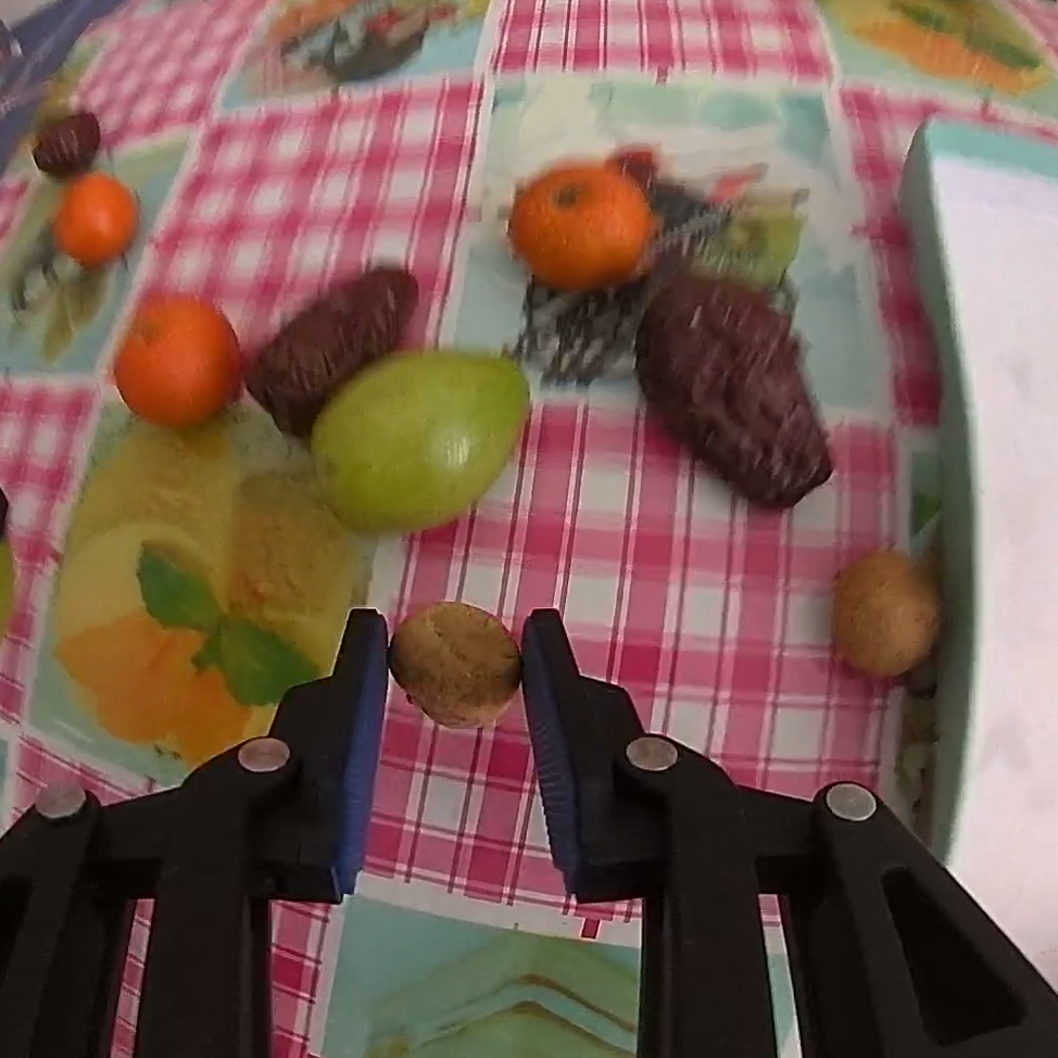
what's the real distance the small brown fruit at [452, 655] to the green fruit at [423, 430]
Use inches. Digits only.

2

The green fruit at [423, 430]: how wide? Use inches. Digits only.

2

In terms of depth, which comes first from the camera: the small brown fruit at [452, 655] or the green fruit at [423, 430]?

small brown fruit

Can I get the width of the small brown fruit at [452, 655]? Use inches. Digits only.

1

